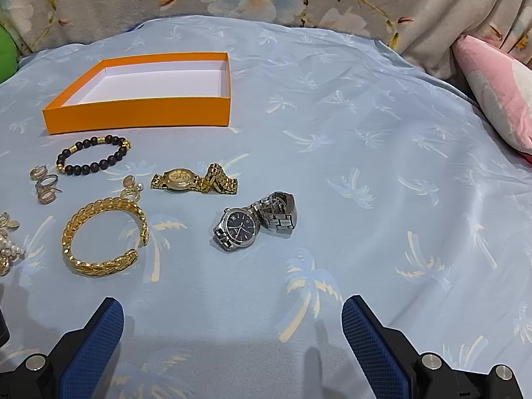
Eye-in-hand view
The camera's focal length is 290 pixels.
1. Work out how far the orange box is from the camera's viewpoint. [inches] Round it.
14 inches.
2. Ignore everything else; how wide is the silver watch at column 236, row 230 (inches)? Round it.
1 inch.
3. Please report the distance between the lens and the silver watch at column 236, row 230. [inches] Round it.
7 inches.
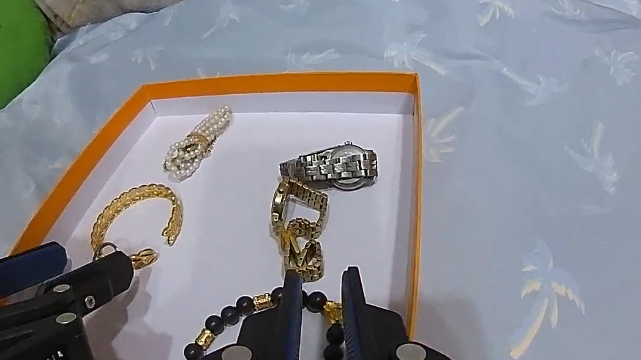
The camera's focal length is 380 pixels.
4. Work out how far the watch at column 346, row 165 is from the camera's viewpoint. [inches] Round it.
8 inches.
